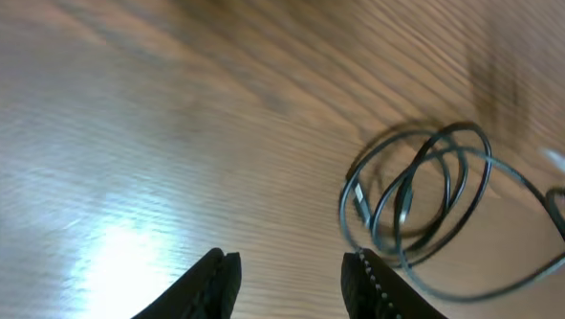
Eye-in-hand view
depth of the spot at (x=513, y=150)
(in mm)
309
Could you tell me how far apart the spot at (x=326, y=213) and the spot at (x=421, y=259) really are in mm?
132
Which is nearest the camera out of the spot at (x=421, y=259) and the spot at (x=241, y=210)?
spot at (x=241, y=210)
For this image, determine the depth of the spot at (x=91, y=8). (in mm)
155
